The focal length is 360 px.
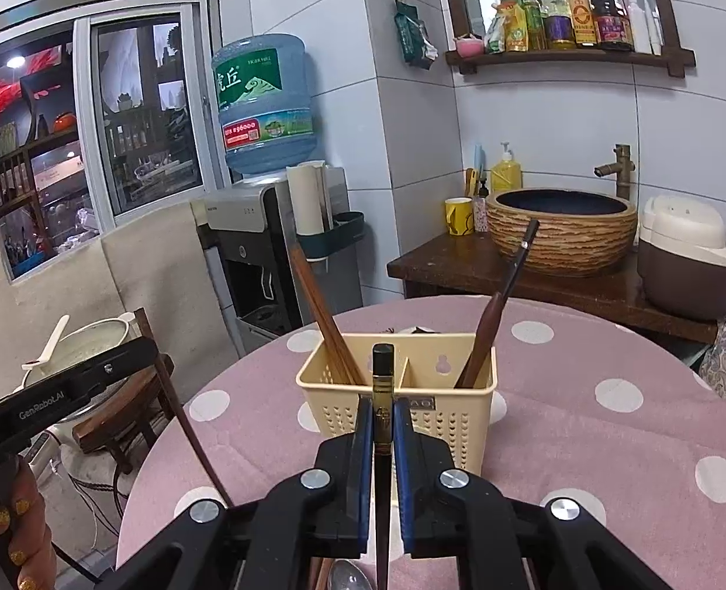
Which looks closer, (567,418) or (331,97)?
(567,418)

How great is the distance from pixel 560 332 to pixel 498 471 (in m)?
0.293

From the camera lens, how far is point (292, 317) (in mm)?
936

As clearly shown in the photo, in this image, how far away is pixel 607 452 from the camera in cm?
29.0

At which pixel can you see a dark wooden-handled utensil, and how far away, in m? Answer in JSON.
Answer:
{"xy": [498, 308], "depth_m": 0.242}

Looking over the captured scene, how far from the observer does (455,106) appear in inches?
41.28

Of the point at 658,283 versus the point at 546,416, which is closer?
the point at 546,416

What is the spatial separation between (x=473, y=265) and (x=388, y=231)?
25.7 cm

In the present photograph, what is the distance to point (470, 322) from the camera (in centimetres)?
58.6

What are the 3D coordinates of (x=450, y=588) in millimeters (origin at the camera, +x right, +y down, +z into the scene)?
(67, 232, 209)

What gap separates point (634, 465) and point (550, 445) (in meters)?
0.101

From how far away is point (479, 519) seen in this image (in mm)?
56

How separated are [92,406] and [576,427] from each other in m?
0.748

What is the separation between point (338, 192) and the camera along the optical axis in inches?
38.45

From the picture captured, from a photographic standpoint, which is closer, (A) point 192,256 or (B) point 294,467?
(B) point 294,467

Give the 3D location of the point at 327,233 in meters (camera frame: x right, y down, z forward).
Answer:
(-0.085, -0.145, 0.839)

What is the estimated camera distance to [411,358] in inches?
11.59

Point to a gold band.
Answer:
(381, 408)

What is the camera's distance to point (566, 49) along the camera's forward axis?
0.677 meters
